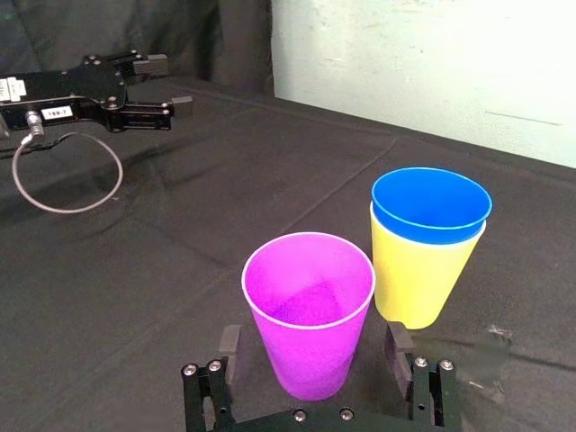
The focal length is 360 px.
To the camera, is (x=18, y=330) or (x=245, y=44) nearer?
(x=18, y=330)

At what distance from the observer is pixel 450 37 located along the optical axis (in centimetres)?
64.5

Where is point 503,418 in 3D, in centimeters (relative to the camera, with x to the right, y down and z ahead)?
(11.4, 10.6, 18.9)

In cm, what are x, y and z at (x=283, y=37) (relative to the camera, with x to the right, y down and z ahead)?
(-1.9, -47.2, 90.2)

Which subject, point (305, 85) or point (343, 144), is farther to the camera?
point (305, 85)

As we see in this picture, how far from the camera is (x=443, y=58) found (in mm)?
670

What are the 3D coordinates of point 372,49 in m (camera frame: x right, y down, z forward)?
(0.173, -0.371, 0.757)

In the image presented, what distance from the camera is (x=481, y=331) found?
0.23m

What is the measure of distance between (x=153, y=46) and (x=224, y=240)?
60.9 centimetres

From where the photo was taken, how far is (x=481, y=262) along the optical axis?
0.929ft

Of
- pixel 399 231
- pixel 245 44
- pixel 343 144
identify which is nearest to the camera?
pixel 399 231

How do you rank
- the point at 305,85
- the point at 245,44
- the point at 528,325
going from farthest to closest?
the point at 305,85
the point at 245,44
the point at 528,325

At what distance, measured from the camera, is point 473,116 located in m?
0.68

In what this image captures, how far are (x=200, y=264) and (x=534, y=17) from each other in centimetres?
63.4

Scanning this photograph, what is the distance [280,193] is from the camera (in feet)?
1.26

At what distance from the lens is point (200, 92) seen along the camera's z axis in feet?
2.25

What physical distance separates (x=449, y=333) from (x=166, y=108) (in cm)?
28.8

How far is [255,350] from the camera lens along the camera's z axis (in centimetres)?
23.0

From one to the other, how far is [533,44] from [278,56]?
23.14 inches

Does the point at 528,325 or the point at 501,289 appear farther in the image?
the point at 501,289

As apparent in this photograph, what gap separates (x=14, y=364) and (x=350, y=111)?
2.644 ft

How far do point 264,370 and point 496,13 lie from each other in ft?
2.20

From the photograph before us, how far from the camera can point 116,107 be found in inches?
11.65
